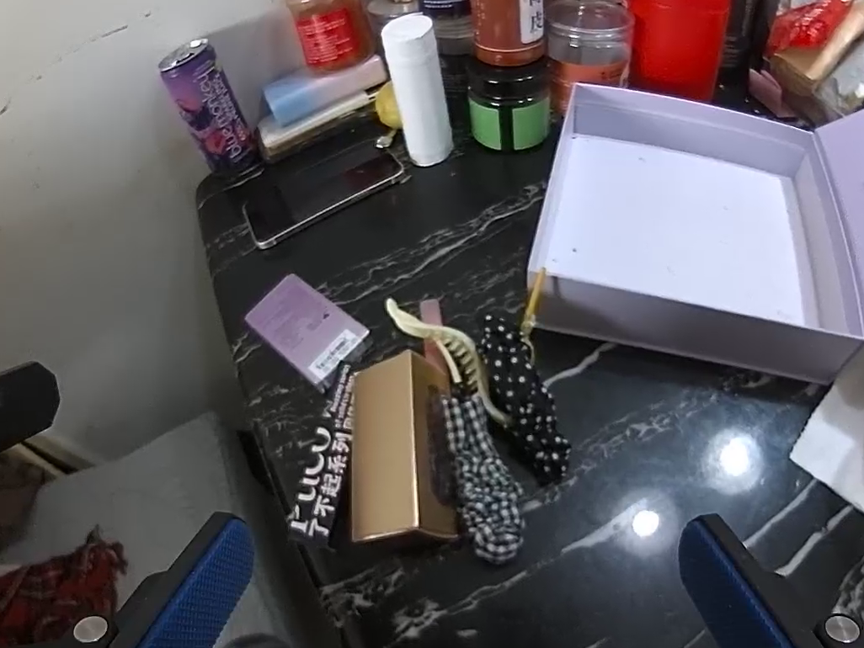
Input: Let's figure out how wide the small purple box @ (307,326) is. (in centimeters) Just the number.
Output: 5.2
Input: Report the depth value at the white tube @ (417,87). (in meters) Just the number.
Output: 0.367
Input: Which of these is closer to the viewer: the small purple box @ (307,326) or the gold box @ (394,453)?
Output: gold box
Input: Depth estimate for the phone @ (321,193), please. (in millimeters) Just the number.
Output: 426
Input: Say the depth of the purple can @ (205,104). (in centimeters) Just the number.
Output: 39.1
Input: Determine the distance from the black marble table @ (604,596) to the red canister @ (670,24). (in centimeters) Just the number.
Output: 44.2
